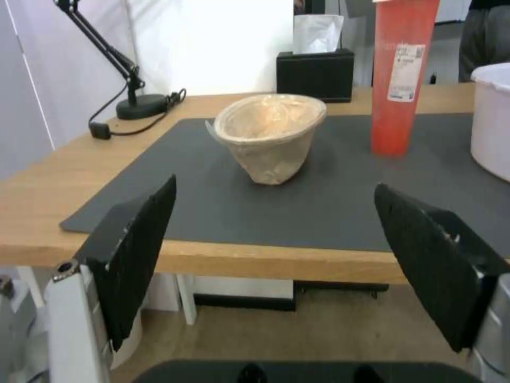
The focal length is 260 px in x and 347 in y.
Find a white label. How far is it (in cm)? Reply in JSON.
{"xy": [405, 72], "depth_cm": 35.5}
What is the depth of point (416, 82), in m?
0.361
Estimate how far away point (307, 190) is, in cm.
35.0
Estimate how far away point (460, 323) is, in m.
0.078
